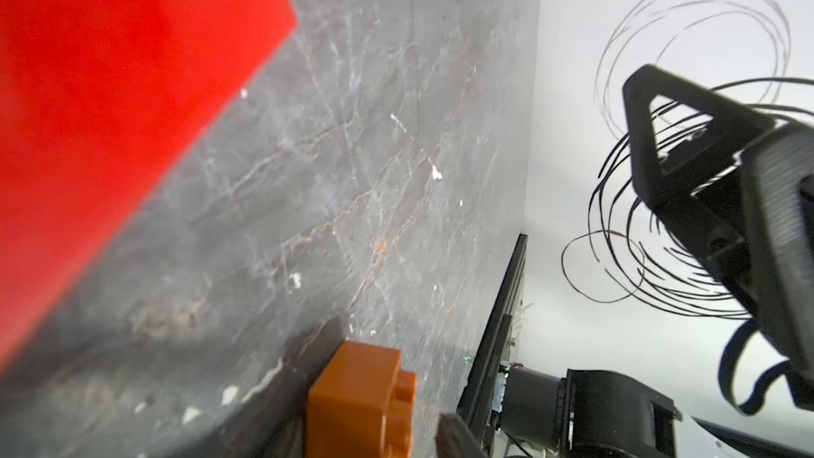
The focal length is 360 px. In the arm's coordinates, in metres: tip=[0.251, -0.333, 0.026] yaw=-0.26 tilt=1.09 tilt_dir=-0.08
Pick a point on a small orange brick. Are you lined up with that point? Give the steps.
Small orange brick: pixel (356, 429)
Going straight down, the gripper lands at: (367, 416)
Error right in the image ≈ -0.010 m
Error up in the image ≈ 0.008 m (as if seen from straight overhead; perspective puts the point's pixel below the landing spot)
Image right, in the arm's axes = (cos(yaw), sin(yaw)) = (cos(-0.26), sin(-0.26)) = (0.966, -0.257)
Image up, in the arm's axes = (-sin(yaw), cos(yaw)) = (0.257, 0.966)
Move = error right × image right + error up × image up = -0.010 × (0.966, -0.257) + 0.008 × (0.257, 0.966) = (-0.008, 0.010) m
Goal = tip + move = (0.251, -0.333) + (-0.008, 0.010) = (0.243, -0.323) m
Distance to move = √((-0.008)² + 0.010²) = 0.013 m
Lined up (within 0.02 m)? 0.013 < 0.02, so yes
